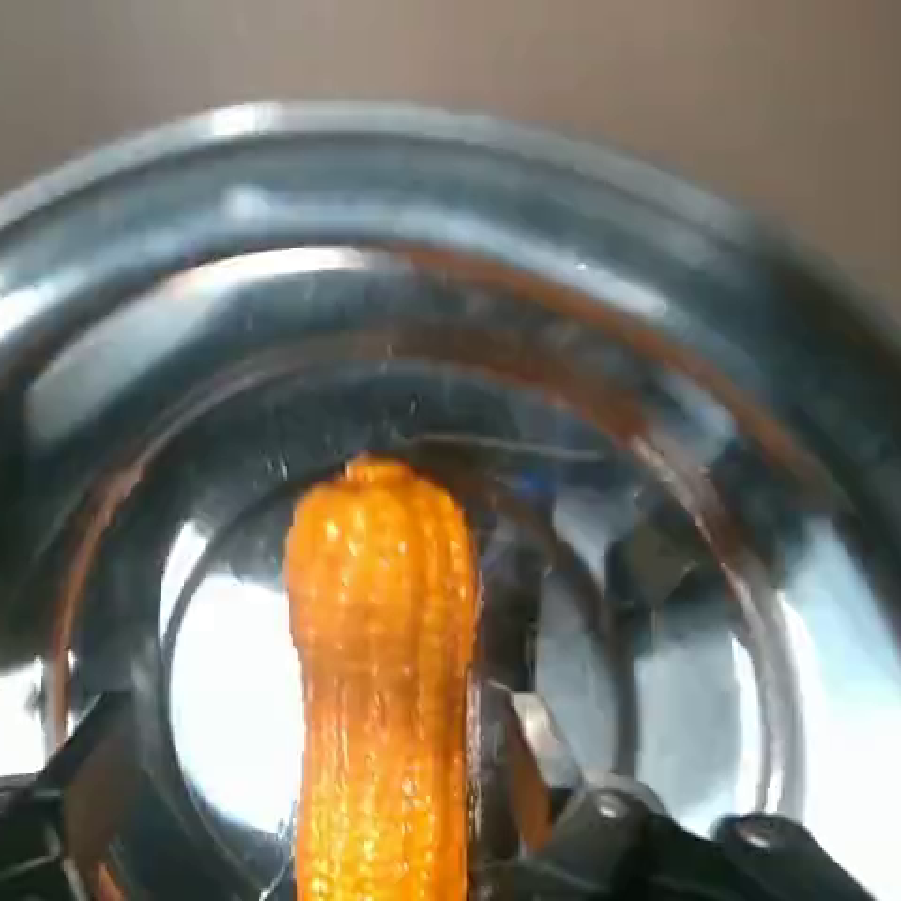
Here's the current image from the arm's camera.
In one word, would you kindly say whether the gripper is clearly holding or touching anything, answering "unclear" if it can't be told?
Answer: Unclear
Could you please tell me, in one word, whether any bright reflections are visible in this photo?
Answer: Yes
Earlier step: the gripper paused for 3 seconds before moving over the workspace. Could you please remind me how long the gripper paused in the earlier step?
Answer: 3 seconds
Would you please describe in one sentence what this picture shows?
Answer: A bumpy, elongated orange object lies in a shiny, round metal dish on a brownish surface, with dark gripper parts at the lower edges of the view.
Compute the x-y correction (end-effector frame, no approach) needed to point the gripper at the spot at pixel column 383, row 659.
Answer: Right 1.2 cm; up 2.2 cm.
